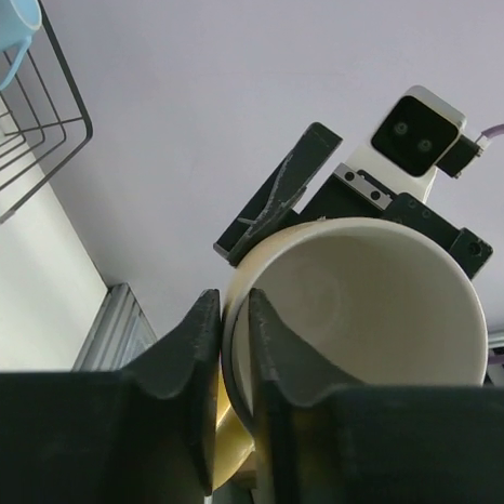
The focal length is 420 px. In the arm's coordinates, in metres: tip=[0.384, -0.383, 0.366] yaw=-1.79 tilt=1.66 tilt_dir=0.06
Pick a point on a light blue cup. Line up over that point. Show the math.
Light blue cup: pixel (13, 5)
Going straight down, the gripper lands at: (234, 299)
Error right in the picture ~ -0.140 m
Error up in the picture ~ 0.374 m
Picture right, in the arm's axes = (cos(yaw), sin(yaw)) = (cos(-1.79), sin(-1.79)) = (-0.217, -0.976)
Picture up, in the arm's axes = (-sin(yaw), cos(yaw)) = (0.976, -0.217)
Move = error right * picture right + error up * picture up = -0.140 * (-0.217, -0.976) + 0.374 * (0.976, -0.217) = (0.395, 0.055) m
Goal = tip + move = (0.384, -0.383) + (0.395, 0.055) = (0.779, -0.328) m
Length of the move = sqrt(0.395**2 + 0.055**2) = 0.399 m
Lined up before moving (within 0.02 m)? 0.399 >= 0.02, so no
